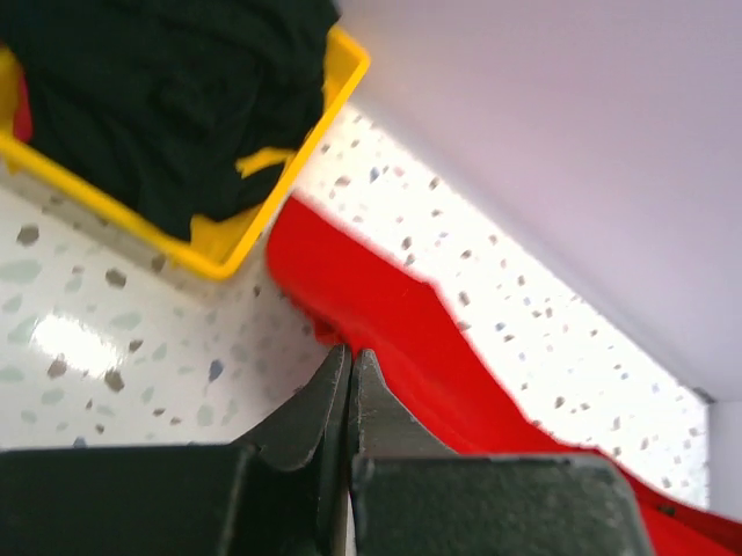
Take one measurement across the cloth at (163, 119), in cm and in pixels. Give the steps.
Physical size ~ 27.5 cm
Edge pixels: (34, 119), (317, 119)
Size in pixels = 317 - 34 = 283 px
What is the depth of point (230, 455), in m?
0.034
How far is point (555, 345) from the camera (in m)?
0.698
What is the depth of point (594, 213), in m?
0.658
